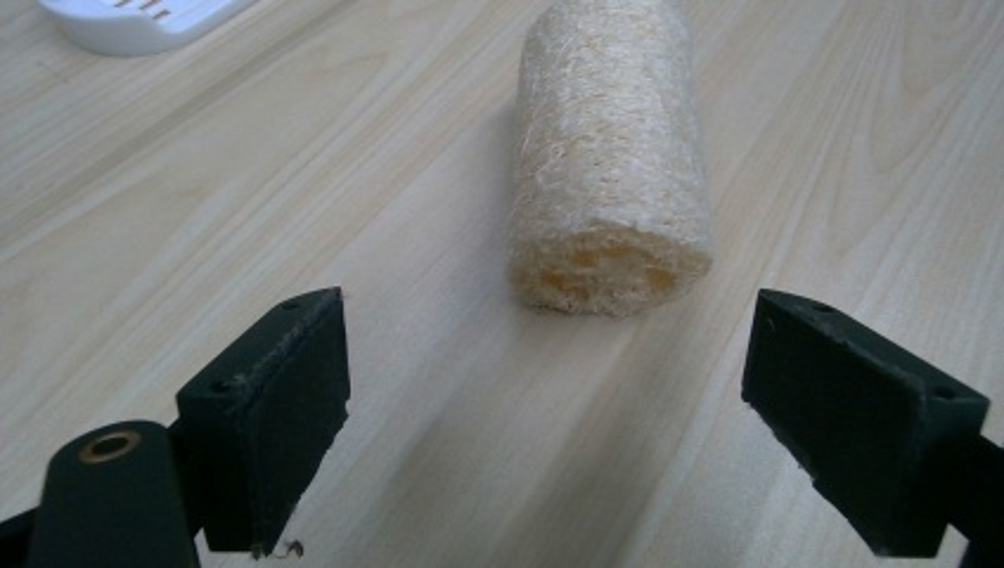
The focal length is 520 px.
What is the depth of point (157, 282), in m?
0.146
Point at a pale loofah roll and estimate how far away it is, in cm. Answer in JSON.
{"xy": [612, 223], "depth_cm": 10.0}
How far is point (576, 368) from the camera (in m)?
0.135
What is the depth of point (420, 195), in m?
0.161
